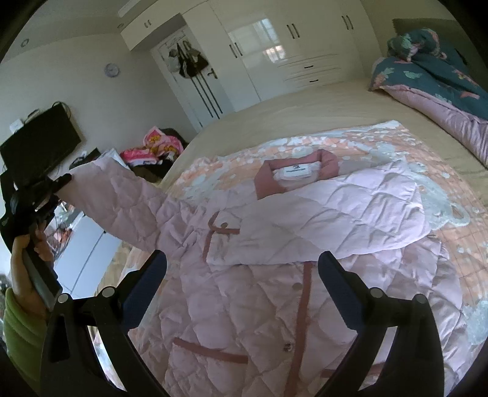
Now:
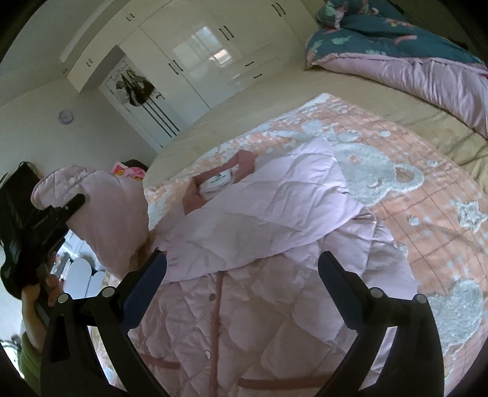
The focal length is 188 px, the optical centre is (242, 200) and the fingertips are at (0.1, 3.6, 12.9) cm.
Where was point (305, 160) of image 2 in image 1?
[396, 178]
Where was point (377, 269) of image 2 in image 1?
[442, 276]
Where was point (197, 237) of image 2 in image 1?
[285, 222]
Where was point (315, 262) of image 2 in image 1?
[399, 264]
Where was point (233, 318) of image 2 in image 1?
[322, 309]
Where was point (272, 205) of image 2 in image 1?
[369, 209]
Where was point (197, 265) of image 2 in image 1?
[287, 250]
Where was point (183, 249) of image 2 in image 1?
[266, 231]
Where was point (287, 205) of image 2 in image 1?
[383, 212]
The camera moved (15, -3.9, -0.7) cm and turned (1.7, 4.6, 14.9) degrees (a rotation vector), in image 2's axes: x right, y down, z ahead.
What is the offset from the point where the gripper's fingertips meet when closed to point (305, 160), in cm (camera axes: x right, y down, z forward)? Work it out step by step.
Same point in image 1: (396, 178)
Lens distortion: too large to triangulate
Estimated depth ~ 30.6 cm
Right of the camera ~ 10.9 cm
Down from the camera ~ -7.0 cm
Offset = (right, down, depth) - fingertips = (10.9, -7.0, 30.6) - (0.1, 3.6, 12.9) = (10.8, -10.6, 17.7) cm
Would the fingertips close on that exact spot? no
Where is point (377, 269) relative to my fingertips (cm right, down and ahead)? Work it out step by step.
Same point in image 1: (442, 276)
Lens distortion: too large to triangulate
Estimated depth ~ 16.0 cm
Right of the camera ~ 15.1 cm
Down from the camera ~ 7.7 cm
Offset = (right, down, depth) - fingertips = (15.1, 7.7, 16.0) - (0.1, 3.6, 12.9) = (15.0, 4.1, 3.1) cm
Would the fingertips close on that exact spot? no
